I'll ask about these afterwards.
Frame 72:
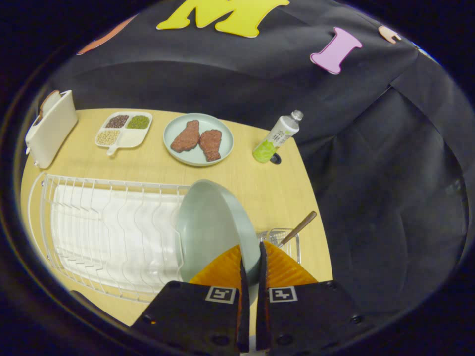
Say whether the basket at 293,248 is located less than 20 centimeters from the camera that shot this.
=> no
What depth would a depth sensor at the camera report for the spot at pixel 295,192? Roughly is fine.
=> 52 centimeters
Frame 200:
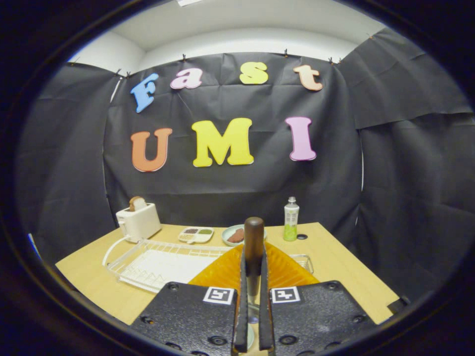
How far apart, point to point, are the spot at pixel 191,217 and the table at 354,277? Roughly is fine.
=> 90 centimeters
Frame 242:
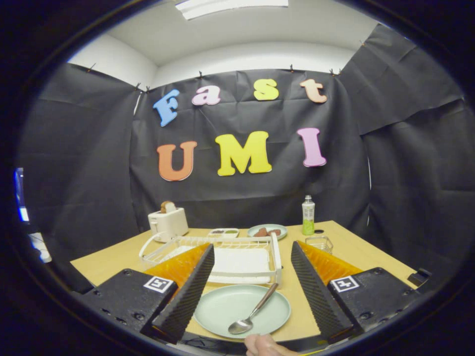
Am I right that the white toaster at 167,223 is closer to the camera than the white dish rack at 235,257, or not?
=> no
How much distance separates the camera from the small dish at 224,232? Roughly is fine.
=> 82 centimeters
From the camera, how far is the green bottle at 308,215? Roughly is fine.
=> 68 centimeters
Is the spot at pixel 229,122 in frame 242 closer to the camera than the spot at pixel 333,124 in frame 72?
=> no
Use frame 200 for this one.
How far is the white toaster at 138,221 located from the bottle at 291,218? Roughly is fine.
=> 68 centimeters
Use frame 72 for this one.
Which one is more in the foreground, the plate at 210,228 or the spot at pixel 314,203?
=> the plate at 210,228
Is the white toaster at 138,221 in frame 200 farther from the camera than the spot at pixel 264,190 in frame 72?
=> yes
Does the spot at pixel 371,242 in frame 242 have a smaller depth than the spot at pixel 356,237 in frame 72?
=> no
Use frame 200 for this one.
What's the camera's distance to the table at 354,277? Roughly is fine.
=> 28 centimeters
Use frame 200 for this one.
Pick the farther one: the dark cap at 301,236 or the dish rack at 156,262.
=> the dark cap
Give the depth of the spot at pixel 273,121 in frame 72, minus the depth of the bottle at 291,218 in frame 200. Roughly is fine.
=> 10 centimeters
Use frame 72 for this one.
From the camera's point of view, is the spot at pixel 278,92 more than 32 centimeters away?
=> yes
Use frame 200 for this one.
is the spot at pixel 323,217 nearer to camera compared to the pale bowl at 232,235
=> no
